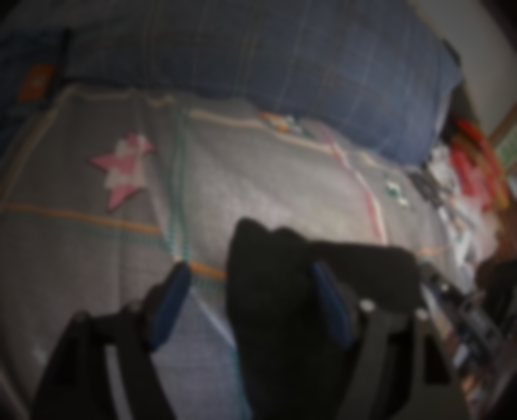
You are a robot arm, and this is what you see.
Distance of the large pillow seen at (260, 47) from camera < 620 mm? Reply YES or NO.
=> YES
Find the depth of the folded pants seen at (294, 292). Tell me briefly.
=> Close to 125 mm.
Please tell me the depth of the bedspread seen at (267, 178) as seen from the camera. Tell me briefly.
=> Approximately 206 mm.
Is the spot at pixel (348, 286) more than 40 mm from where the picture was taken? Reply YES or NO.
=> YES
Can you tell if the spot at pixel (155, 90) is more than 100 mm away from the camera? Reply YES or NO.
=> YES
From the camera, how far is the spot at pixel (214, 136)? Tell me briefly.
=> Roughly 216 mm from the viewpoint.
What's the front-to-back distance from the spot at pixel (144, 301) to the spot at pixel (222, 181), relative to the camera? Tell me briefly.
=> Something like 108 mm.
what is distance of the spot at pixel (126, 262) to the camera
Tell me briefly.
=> Around 114 mm.
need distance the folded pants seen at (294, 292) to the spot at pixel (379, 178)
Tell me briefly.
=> Roughly 299 mm in a straight line.
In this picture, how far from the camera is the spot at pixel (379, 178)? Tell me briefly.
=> Close to 323 mm.
